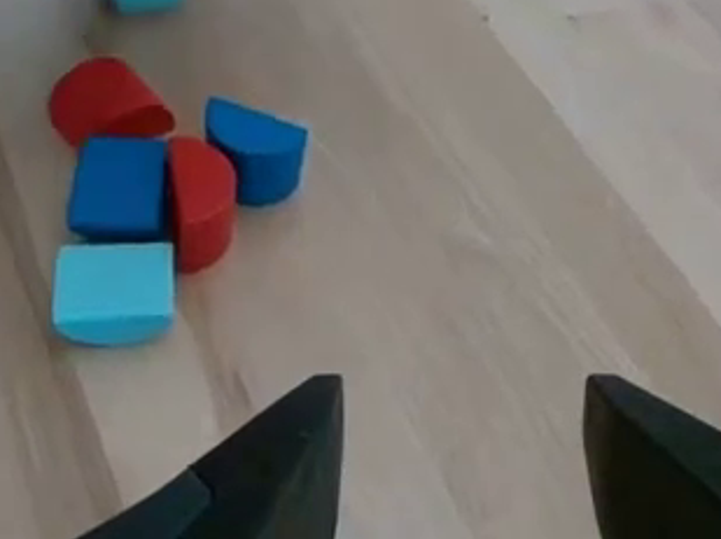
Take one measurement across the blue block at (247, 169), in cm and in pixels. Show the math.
Real size ≈ 3.5 cm
Opposite edges: (241, 204), (259, 112)
Size in the image = √((259 − 241)² + (204 − 112)²) = 94 px
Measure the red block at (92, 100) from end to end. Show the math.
Real size ≈ 3.9 cm
Opposite edges: (51, 106), (155, 93)
Size in the image = √((155 − 51)² + (106 − 93)²) = 105 px
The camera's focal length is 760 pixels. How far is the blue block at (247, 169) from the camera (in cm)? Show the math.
Distance = focal length × real size ÷ size in the image = 760 × 3.5 ÷ 94 = 28.3 cm
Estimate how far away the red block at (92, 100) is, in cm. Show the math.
Distance = focal length × real size ÷ size in the image = 760 × 3.9 ÷ 105 = 28.2 cm
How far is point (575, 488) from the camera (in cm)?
25.7
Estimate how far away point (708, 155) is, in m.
0.370
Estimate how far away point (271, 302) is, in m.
0.272
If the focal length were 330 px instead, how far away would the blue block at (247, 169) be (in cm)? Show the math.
Distance = focal length × real size ÷ size in the image = 330 × 3.5 ÷ 94 = 12.3 cm
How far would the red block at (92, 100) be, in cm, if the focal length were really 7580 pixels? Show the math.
Distance = focal length × real size ÷ size in the image = 7580 × 3.9 ÷ 105 = 281.5 cm
